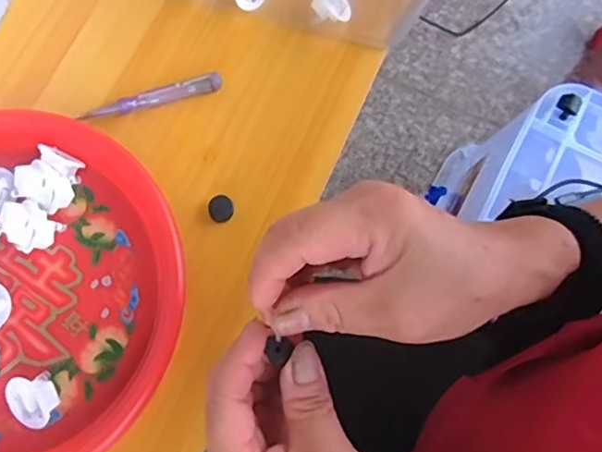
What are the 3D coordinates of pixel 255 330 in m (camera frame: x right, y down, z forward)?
(-0.022, 0.049, 0.268)

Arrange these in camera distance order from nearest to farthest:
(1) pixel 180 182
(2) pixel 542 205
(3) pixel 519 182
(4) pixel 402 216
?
1. (4) pixel 402 216
2. (2) pixel 542 205
3. (1) pixel 180 182
4. (3) pixel 519 182

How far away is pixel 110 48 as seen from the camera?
0.41 metres

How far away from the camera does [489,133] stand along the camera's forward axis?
1.01m

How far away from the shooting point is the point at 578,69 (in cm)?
107.8

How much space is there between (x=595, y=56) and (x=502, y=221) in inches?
36.34

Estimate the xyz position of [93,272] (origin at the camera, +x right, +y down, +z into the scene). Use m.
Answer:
(-0.137, 0.031, 0.359)

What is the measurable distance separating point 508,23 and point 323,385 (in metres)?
1.02

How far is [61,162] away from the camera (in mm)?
356

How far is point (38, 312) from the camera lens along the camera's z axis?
348 mm

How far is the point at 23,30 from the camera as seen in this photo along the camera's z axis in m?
0.40

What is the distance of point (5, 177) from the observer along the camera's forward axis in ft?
1.20

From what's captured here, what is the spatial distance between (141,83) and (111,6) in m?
0.07

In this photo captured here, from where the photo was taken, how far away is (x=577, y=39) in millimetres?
1099

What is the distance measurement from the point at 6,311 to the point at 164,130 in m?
0.16

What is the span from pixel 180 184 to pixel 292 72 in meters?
0.12

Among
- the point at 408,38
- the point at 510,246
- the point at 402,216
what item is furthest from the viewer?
the point at 408,38

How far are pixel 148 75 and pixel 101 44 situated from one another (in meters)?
0.04

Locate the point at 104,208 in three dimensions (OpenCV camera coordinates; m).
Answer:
(-0.135, -0.012, 0.372)

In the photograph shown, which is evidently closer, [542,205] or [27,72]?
[542,205]

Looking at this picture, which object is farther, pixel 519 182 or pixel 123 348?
pixel 519 182

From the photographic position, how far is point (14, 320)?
1.131ft

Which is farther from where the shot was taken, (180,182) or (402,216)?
(180,182)
